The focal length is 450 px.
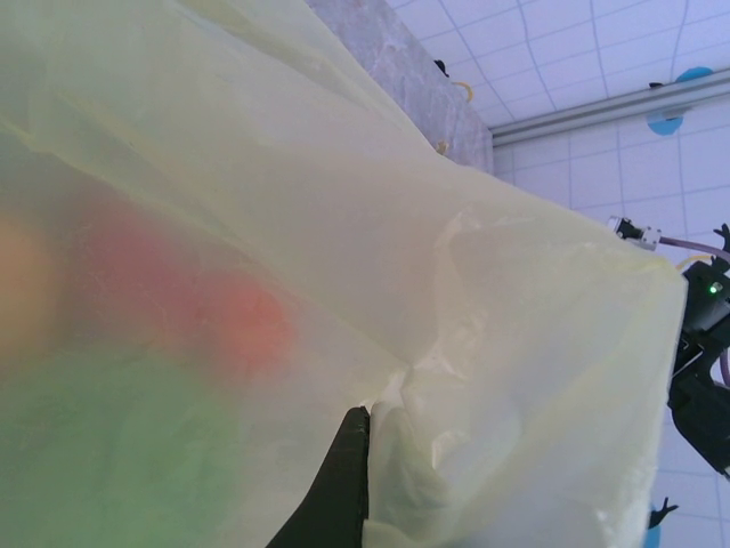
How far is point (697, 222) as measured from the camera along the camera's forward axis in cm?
67.7

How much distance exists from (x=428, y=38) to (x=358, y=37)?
0.652 feet

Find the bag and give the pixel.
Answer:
(479,297)

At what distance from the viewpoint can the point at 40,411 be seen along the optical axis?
172 mm

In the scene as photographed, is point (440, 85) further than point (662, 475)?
No

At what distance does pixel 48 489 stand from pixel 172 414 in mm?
52

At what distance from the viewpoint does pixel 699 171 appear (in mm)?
682

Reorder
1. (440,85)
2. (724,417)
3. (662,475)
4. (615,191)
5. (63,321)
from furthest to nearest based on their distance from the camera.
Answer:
(615,191) > (662,475) > (440,85) > (724,417) > (63,321)

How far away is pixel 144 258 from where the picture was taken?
21.0cm

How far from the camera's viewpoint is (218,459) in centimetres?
22.3

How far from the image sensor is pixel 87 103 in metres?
0.195

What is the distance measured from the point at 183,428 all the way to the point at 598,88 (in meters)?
0.767

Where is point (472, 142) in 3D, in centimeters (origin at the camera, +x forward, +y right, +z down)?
(69.9, 17.1, -21.0)

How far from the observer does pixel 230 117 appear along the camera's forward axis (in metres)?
0.229

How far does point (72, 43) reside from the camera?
195 millimetres

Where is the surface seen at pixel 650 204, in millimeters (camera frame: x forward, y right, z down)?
(712, 462, -114)

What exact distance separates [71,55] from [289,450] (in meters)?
0.223

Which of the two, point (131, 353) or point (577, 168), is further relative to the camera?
point (577, 168)
